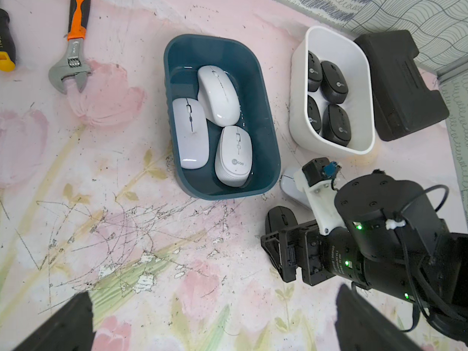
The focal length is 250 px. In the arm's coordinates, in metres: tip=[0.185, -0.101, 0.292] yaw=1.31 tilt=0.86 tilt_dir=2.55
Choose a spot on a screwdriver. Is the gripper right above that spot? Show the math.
Screwdriver: pixel (0, 41)
Spot straight below the gripper: (141, 270)
Offset right in the picture ≈ -0.207 m
Offset up in the picture ≈ 0.267 m
Picture right, in the arm's axes = (cos(yaw), sin(yaw)) = (cos(1.31), sin(1.31)) = (0.258, 0.966)
Picture up, in the arm's axes = (-sin(yaw), cos(yaw)) = (-0.966, 0.258)
Move = offset right × picture right + offset up × picture up = -0.207 × (0.258, 0.966) + 0.267 × (-0.966, 0.258) = (-0.311, -0.131) m
Target = tip + move = (0.185, -0.101) + (-0.311, -0.131) = (-0.126, -0.232) m
Distance to move = √((-0.311)² + (-0.131)²) = 0.337 m
Lined up (within 0.02 m)? 0.337 ≥ 0.02, so no
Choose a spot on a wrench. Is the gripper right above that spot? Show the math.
Wrench: pixel (71, 66)
Spot straight below the gripper: (141, 270)
Offset right in the picture ≈ -0.125 m
Offset up in the picture ≈ 0.263 m
Picture right, in the arm's axes = (cos(yaw), sin(yaw)) = (cos(1.31), sin(1.31)) = (0.258, 0.966)
Picture up, in the arm's axes = (-sin(yaw), cos(yaw)) = (-0.966, 0.258)
Move = offset right × picture right + offset up × picture up = -0.125 × (0.258, 0.966) + 0.263 × (-0.966, 0.258) = (-0.286, -0.053) m
Target = tip + move = (0.185, -0.101) + (-0.286, -0.053) = (-0.101, -0.154) m
Distance to move = √((-0.286)² + (-0.053)²) = 0.291 m
Lined up (within 0.02 m)? 0.291 ≥ 0.02, so no
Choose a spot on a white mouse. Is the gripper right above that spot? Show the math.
White mouse: pixel (217, 92)
Spot straight below the gripper: (141, 270)
Offset right in the picture ≈ 0.094 m
Offset up in the picture ≈ 0.259 m
Picture right, in the arm's axes = (cos(yaw), sin(yaw)) = (cos(1.31), sin(1.31)) = (0.258, 0.966)
Picture up, in the arm's axes = (-sin(yaw), cos(yaw)) = (-0.966, 0.258)
Move = offset right × picture right + offset up × picture up = 0.094 × (0.258, 0.966) + 0.259 × (-0.966, 0.258) = (-0.226, 0.158) m
Target = tip + move = (0.185, -0.101) + (-0.226, 0.158) = (-0.041, 0.057) m
Distance to move = √((-0.226)² + 0.158²) = 0.276 m
Lined up (within 0.02 m)? 0.276 ≥ 0.02, so no
